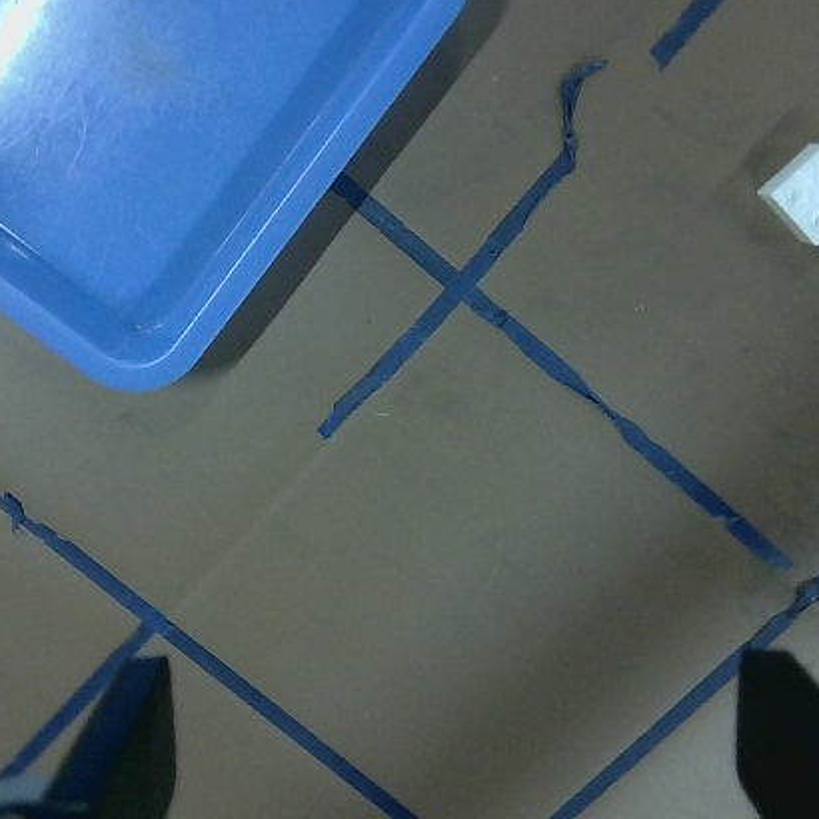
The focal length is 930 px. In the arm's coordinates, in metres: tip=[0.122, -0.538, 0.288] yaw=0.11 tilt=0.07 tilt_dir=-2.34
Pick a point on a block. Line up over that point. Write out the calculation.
Block: at (814, 190)
Where the gripper would land: (439, 363)
Gap right in the picture ≈ 0.165 m
Gap up in the picture ≈ 0.079 m
Picture right, in the arm's axes = (cos(yaw), sin(yaw)) = (cos(0.11), sin(0.11)) = (0.994, 0.110)
Picture up, in the arm's axes = (-sin(yaw), cos(yaw)) = (-0.110, 0.994)
Move = gap right × picture right + gap up × picture up = 0.165 × (0.994, 0.110) + 0.079 × (-0.110, 0.994) = (0.155, 0.097) m
Target = tip + move = (0.122, -0.538) + (0.155, 0.097) = (0.277, -0.441) m
Distance to move = √(0.155² + 0.097²) = 0.183 m
Already lined up (within 0.02 m)? 0.183 ≥ 0.02, so no
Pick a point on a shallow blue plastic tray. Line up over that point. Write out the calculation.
Shallow blue plastic tray: at (90, 78)
Where the gripper would land: (439, 363)
Gap right in the picture ≈ -0.161 m
Gap up in the picture ≈ 0.139 m
Picture right, in the arm's axes = (cos(yaw), sin(yaw)) = (cos(0.11), sin(0.11)) = (0.994, 0.110)
Picture up, in the arm's axes = (-sin(yaw), cos(yaw)) = (-0.110, 0.994)
Move = gap right × picture right + gap up × picture up = -0.161 × (0.994, 0.110) + 0.139 × (-0.110, 0.994) = (-0.175, 0.120) m
Target = tip + move = (0.122, -0.538) + (-0.175, 0.120) = (-0.053, -0.418) m
Distance to move = √((-0.175)² + 0.120²) = 0.212 m
Already lined up (within 0.02 m)? 0.212 ≥ 0.02, so no
